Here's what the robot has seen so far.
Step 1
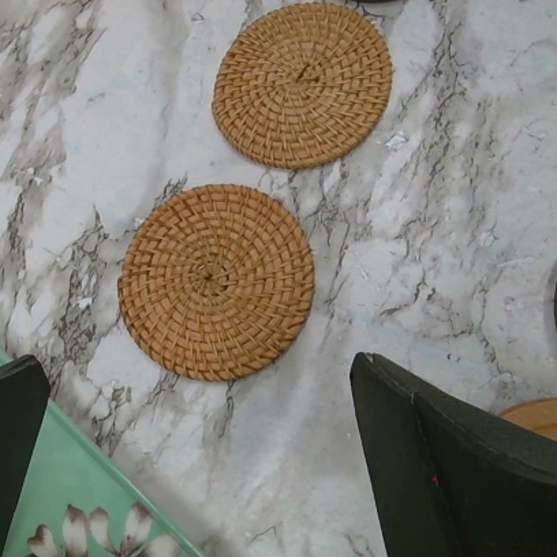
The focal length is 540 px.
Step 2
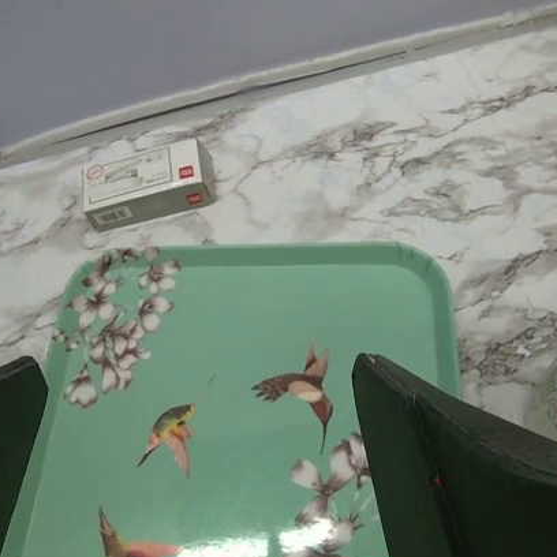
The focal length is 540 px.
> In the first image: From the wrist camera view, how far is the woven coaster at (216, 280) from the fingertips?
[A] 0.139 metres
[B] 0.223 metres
A
